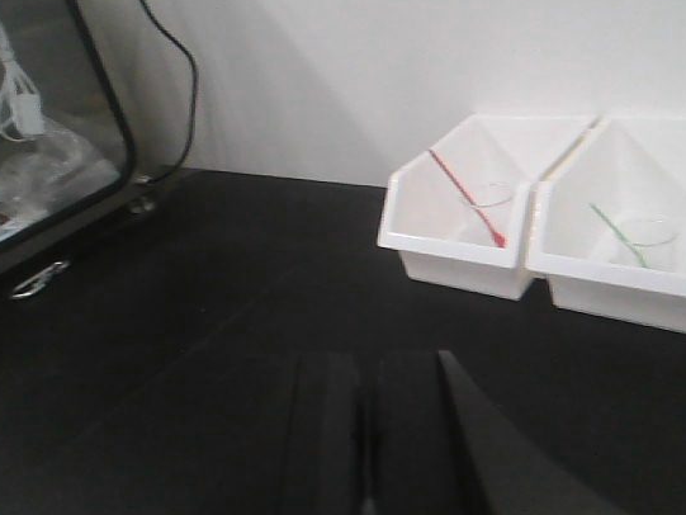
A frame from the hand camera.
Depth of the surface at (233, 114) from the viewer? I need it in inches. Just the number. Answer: 40.4
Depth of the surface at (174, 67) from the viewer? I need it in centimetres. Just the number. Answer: 104.2
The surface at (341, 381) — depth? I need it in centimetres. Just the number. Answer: 10.3
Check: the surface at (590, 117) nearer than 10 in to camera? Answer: nope
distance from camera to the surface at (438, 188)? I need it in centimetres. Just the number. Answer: 67.9
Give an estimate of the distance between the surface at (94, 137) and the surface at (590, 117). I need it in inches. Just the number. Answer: 27.6
